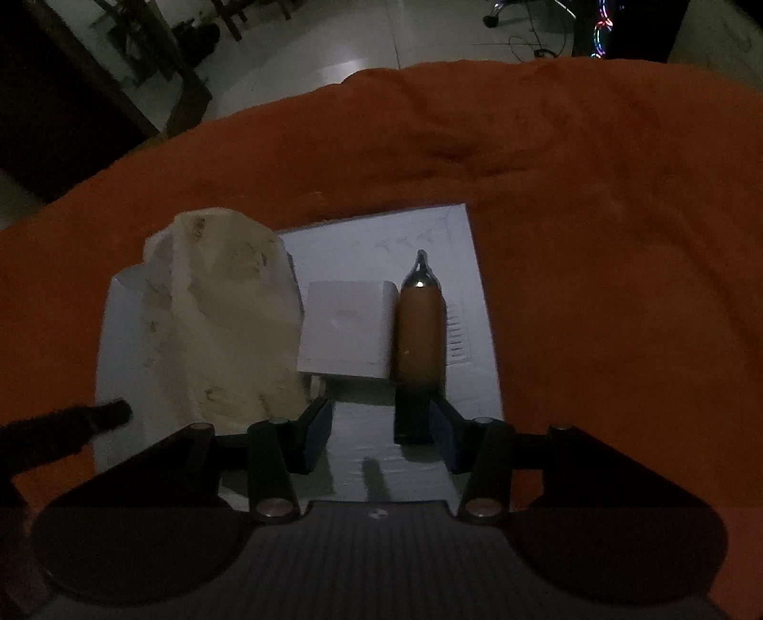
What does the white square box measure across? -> 5.3 cm.
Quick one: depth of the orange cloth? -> 25.3 cm.
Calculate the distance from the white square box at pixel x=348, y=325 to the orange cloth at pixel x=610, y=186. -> 25.8 cm.
